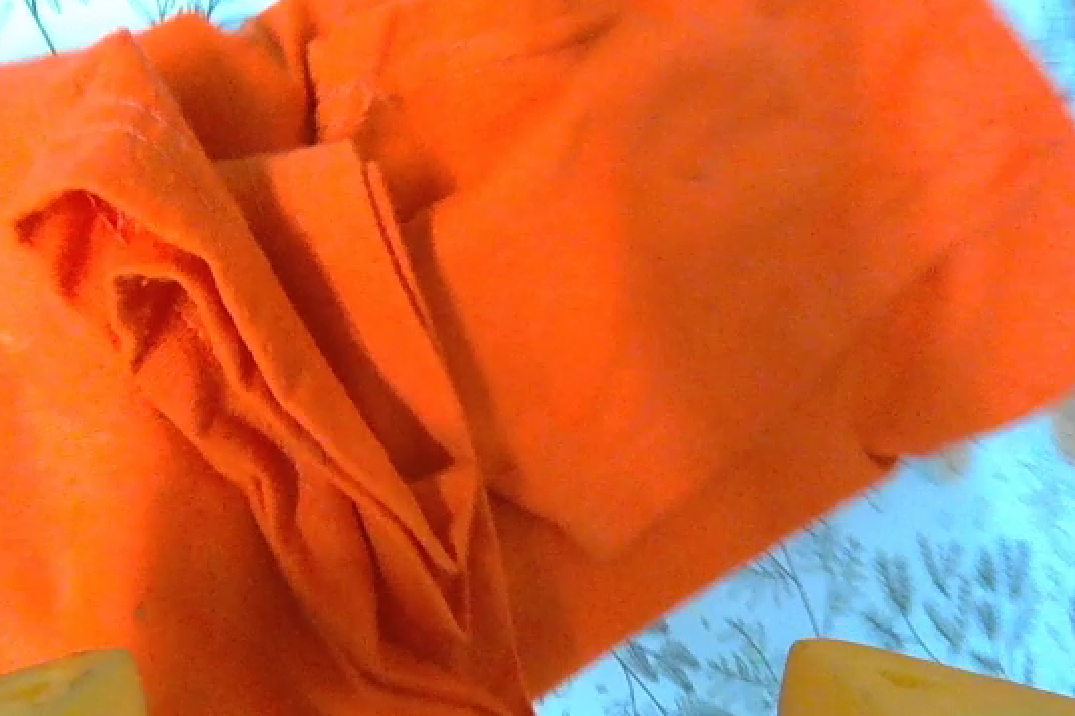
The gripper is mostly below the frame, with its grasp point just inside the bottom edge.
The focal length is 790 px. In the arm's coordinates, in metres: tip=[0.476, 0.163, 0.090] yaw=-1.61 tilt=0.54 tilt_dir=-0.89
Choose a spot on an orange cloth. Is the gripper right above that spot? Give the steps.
Orange cloth: pixel (343, 354)
Spot straight below the gripper: (349, 567)
Offset right in the image ~ 0.002 m
Offset up in the image ~ 0.036 m
Image right, in the arm's axes = (cos(yaw), sin(yaw)) = (cos(-1.61), sin(-1.61)) = (-0.039, -0.999)
Image up, in the arm's axes = (-sin(yaw), cos(yaw)) = (0.999, -0.039)
Move = offset right * image right + offset up * image up = 0.002 * (-0.039, -0.999) + 0.036 * (0.999, -0.039) = (0.036, -0.003) m
Goal = tip + move = (0.476, 0.163) + (0.036, -0.003) = (0.512, 0.160) m
Distance to move = sqrt(0.036**2 + (-0.003)**2) = 0.036 m
Lined up (within 0.02 m)? 0.036 >= 0.02, so no
